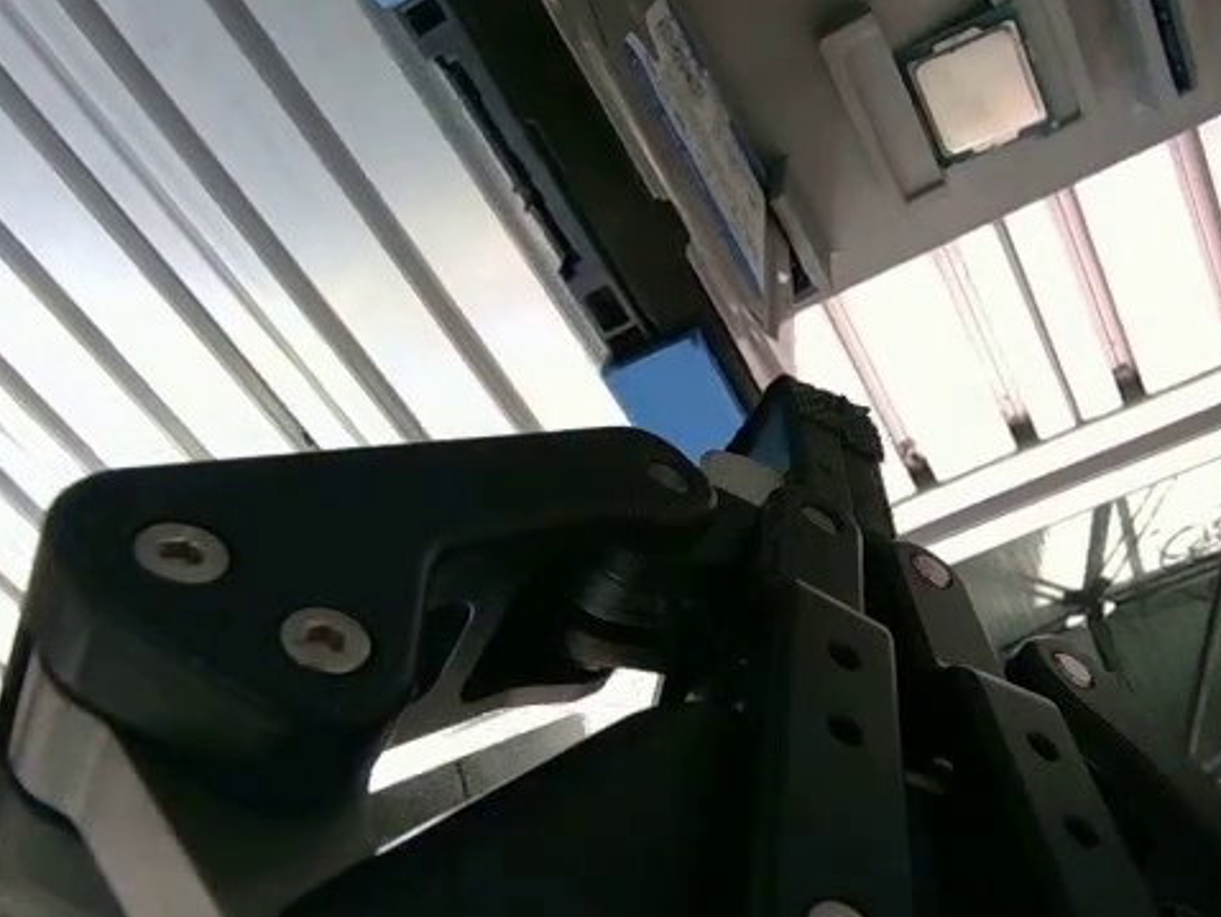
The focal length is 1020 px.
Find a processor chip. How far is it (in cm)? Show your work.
Pixel: (971, 80)
Endpoints: (955, 33), (1002, 144)
Span in the image = √((1002 − 955)² + (144 − 33)²) = 121 px
Actual span ≈ 3.4 cm
Depth = focal length × actual span / span in the image = 1020 × 3.4 / 121 = 28.7 cm
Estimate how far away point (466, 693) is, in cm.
10.1
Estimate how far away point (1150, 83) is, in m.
0.279
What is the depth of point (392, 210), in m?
0.332
